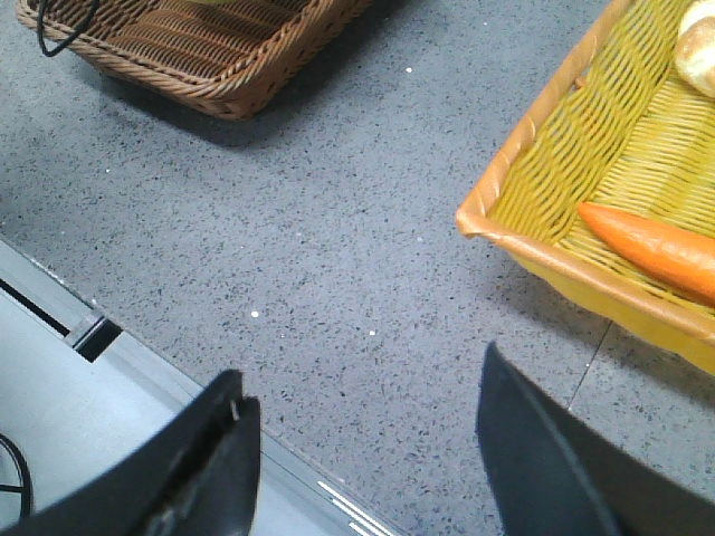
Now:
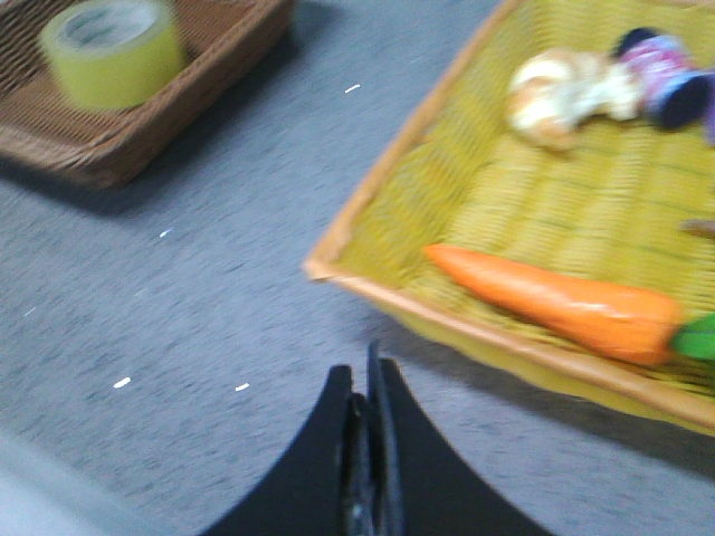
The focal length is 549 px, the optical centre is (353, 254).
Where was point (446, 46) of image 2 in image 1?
out of view
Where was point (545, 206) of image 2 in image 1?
[709, 167]
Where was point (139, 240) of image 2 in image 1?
[265, 175]
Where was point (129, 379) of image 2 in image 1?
[260, 311]
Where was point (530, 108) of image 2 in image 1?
[702, 54]
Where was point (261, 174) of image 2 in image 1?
[388, 114]
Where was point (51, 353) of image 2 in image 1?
[186, 280]
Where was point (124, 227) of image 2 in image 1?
[251, 160]
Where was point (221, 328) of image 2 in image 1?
[350, 271]
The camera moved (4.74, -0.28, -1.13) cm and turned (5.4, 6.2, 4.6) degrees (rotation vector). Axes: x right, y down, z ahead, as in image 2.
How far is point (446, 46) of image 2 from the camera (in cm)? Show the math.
Match in image 1: out of view, so can't triangulate
Depth ≈ 55.3 cm
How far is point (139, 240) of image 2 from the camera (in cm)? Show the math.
Match in image 1: (265, 175)
Lens distortion: small
Corrected for the turn = (265, 175) rotated by (-5.4, -6.2, -4.6) degrees = (200, 236)
Shift in x = 200 - 139 = 61 px
Pixels from centre = 200 - 353 = -153 px
Depth = (focal length × move right - pixels from centre × move ahead) / shift = (549 × 4.74 - (-153) × (-1.13)) / 61 = (2602.26 - 172.89) / 61 = 2429.37 / 61 = 39.8 cm
